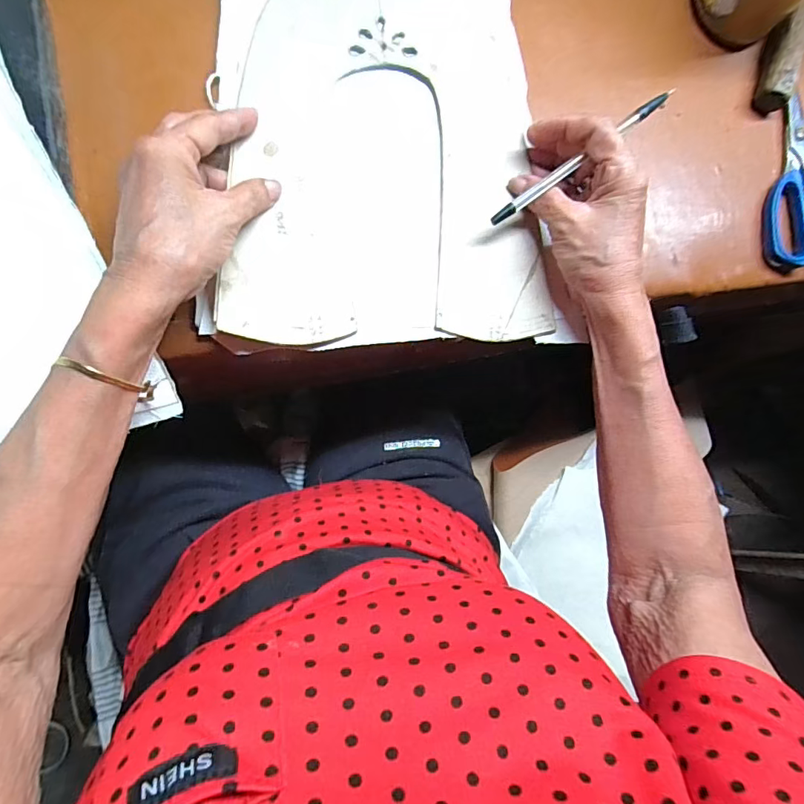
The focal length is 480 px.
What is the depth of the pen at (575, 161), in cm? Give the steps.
Edge pixels: (491, 224), (673, 91)
Actual span across the line of sight: about 15.0 cm
Span in pixels = sqrt((673 - 491)^2 + (224 - 91)^2) = 225 px
Depth = focal length * actual span / span in pixels = 480 * 15.0 / 225 = 32.0 cm
